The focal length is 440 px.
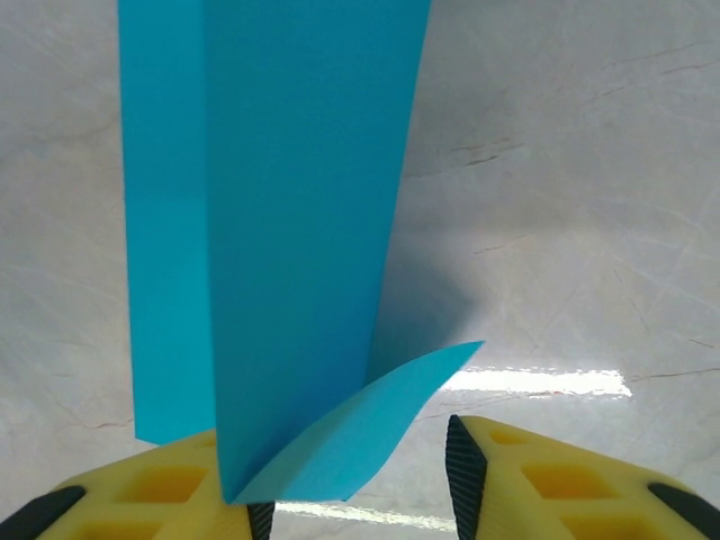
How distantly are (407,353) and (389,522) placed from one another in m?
0.078

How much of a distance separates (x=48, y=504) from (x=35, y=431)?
19.4cm

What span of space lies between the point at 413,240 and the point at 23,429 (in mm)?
212

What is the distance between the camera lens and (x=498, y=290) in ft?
0.463

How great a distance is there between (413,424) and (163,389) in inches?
4.12

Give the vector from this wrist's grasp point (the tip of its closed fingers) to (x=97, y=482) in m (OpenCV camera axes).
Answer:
(-0.040, -0.004, -0.028)

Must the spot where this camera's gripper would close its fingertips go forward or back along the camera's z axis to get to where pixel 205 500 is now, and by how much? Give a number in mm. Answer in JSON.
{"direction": "back", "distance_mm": 32}

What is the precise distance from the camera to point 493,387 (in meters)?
0.152

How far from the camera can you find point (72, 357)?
0.191 m

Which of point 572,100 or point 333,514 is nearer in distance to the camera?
point 572,100

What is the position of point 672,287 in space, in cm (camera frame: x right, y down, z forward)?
(9.4, 0.5, 12.9)

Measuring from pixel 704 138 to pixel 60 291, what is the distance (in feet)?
0.753

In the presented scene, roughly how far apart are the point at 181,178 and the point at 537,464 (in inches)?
5.43

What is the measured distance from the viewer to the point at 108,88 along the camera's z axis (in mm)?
150

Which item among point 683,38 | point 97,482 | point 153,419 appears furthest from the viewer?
point 153,419

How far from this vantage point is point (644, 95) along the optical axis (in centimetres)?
11.7

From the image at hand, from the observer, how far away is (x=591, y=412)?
146 mm

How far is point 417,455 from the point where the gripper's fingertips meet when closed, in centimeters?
8.5

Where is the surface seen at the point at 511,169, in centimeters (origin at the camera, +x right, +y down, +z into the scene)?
(4.6, -3.0, 13.0)

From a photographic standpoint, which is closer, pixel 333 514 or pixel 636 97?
pixel 636 97

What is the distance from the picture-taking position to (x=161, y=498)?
0.072m

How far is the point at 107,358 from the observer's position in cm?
18.7

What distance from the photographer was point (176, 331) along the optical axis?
17.4 centimetres

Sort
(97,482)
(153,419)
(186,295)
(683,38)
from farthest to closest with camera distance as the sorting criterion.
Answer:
(153,419) → (186,295) → (683,38) → (97,482)

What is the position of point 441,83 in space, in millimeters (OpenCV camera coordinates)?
(25, -54, 127)

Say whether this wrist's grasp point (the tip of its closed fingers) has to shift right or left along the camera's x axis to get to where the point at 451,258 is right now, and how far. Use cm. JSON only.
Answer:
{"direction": "right", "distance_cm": 3.0}

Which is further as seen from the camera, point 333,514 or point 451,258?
point 333,514
